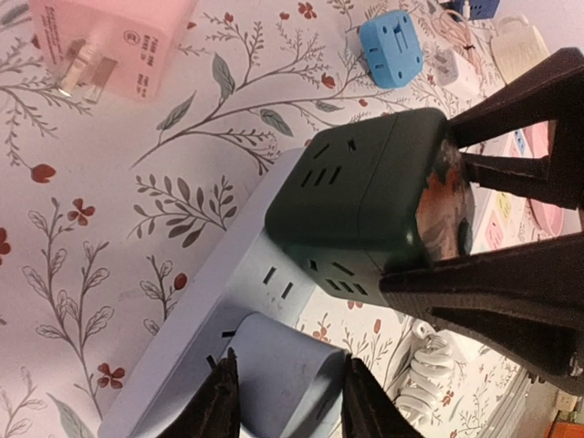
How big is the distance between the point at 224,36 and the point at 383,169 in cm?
13.3

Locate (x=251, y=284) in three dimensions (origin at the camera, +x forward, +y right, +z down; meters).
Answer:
(0.115, -0.014, 0.026)

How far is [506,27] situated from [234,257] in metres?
0.58

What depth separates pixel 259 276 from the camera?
4.62 inches

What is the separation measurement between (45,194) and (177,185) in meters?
0.06

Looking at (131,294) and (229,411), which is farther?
(131,294)

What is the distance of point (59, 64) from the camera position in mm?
103

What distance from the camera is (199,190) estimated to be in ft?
0.48

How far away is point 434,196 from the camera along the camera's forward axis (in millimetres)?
79

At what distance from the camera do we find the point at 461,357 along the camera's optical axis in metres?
0.20

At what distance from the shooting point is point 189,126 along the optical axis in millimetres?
145

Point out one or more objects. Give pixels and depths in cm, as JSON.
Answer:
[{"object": "pale blue plastic socket strip", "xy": [204, 311], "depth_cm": 10.6}, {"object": "pale blue-grey rounded plug", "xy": [284, 351], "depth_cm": 9.4}]

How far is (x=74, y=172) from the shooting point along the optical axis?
11.6 centimetres

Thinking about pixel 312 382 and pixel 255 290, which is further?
pixel 255 290

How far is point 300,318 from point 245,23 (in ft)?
0.58

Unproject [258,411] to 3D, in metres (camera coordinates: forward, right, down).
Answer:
(0.083, -0.010, 0.061)

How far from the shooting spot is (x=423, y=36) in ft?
0.88
